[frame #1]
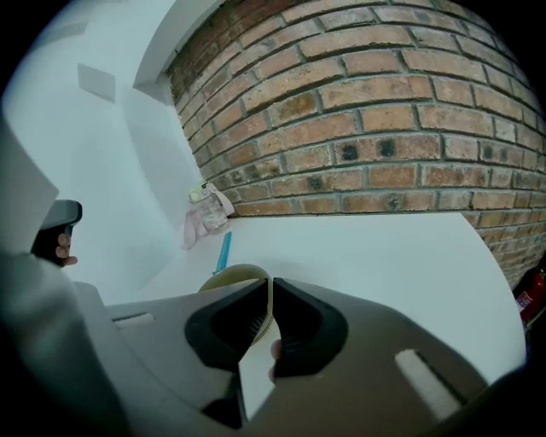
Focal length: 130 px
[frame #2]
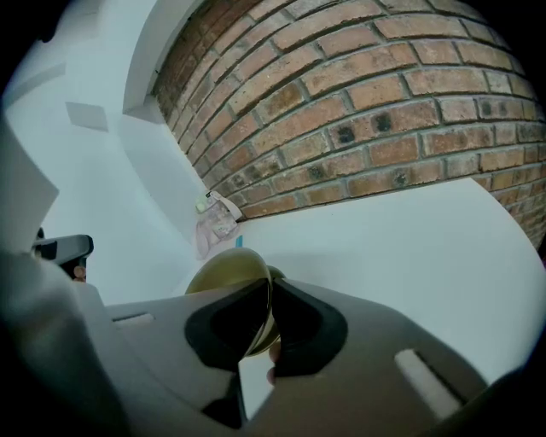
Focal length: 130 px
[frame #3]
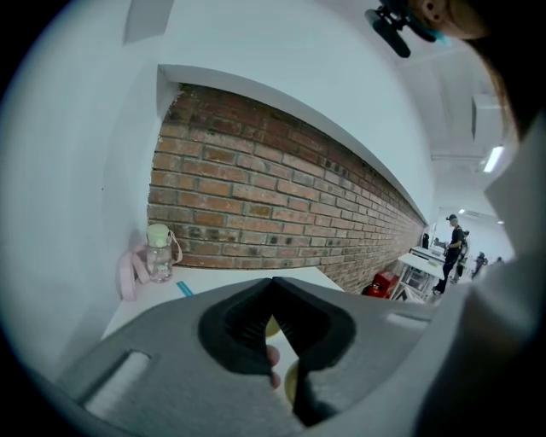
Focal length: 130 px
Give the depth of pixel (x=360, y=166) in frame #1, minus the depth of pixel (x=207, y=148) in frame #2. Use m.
-0.143 m

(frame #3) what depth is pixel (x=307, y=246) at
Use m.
Approx. 0.655 m

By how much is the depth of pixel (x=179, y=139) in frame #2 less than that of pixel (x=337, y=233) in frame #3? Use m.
0.331 m

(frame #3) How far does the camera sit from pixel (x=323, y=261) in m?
Approx. 0.733 m

